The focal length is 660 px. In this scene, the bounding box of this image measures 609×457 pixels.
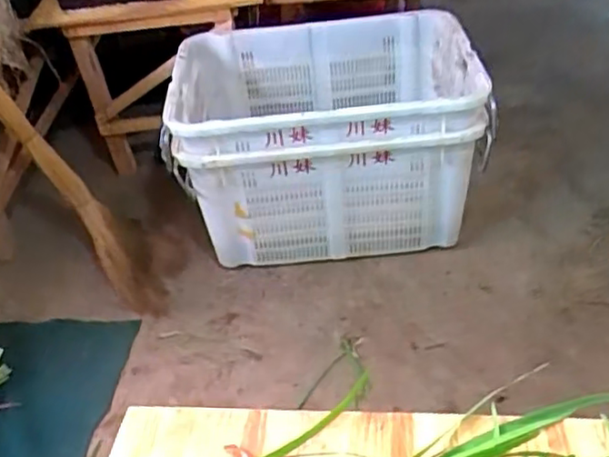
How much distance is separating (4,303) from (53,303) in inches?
5.84

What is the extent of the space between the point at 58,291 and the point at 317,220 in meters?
0.750

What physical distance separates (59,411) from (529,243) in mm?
1139

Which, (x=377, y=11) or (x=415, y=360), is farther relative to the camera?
(x=377, y=11)

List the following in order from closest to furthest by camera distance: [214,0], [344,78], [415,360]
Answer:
[415,360], [214,0], [344,78]

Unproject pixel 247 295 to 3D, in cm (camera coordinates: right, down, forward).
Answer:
(-13.5, 16.0, 157.1)

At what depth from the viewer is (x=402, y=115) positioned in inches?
52.64

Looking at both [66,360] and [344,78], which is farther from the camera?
[344,78]

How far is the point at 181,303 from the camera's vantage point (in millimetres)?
1644

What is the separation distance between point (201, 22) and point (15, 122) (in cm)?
49.9

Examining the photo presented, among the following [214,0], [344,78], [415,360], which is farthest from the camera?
[344,78]

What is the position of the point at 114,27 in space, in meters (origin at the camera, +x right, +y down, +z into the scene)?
(-0.454, -0.479, 1.580)

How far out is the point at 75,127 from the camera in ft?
6.996

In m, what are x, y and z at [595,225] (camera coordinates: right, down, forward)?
(0.724, -0.007, 1.644)

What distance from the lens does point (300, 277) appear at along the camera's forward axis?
1626 millimetres

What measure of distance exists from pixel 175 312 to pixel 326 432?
1.060 m

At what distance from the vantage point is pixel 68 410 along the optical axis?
1394mm

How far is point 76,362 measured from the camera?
1484 millimetres

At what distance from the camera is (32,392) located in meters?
1.448

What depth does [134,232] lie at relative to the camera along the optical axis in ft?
5.607

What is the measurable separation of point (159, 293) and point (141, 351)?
0.203 metres

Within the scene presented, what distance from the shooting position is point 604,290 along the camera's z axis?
147.5cm

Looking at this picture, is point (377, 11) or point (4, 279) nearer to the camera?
point (377, 11)
